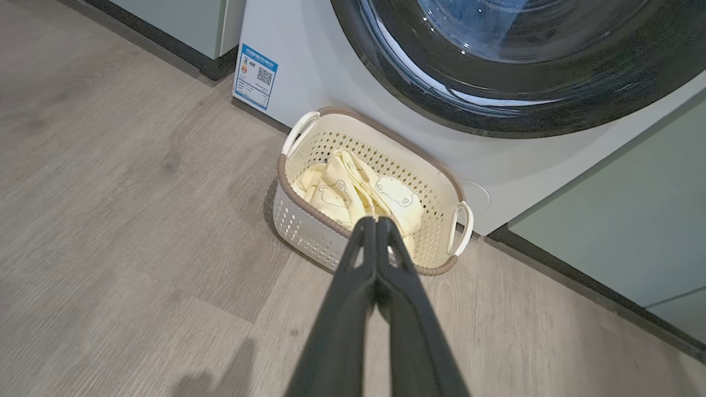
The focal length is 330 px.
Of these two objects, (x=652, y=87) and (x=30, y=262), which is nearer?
(x=652, y=87)

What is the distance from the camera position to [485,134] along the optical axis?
46.7 centimetres

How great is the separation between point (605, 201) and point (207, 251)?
65.7cm

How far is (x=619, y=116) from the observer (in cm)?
37.9

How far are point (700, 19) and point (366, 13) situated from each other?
374mm

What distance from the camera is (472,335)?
59.6cm

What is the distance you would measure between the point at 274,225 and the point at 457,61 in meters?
0.39

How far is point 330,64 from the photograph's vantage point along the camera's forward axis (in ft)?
1.71

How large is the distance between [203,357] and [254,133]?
1.315 feet

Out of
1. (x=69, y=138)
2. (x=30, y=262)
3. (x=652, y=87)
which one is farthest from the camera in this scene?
(x=69, y=138)

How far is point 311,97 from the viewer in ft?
1.92

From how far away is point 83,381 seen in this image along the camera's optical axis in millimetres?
377

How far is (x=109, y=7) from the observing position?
0.61 m

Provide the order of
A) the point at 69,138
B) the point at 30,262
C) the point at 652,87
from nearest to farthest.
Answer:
the point at 652,87 < the point at 30,262 < the point at 69,138

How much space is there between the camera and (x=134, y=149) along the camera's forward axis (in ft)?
1.83

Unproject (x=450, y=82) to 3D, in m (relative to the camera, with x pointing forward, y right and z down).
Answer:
(0.443, 0.137, -0.164)

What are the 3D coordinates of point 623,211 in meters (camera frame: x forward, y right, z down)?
(0.534, 0.475, 0.024)

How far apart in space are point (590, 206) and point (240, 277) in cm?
59.8

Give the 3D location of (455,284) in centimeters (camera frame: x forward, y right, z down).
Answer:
(64.1, 20.2, 16.9)

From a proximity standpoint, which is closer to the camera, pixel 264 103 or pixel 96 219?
pixel 96 219

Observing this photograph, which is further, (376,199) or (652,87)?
(376,199)

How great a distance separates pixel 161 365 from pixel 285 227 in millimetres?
222

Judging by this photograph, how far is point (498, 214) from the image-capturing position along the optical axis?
2.110ft
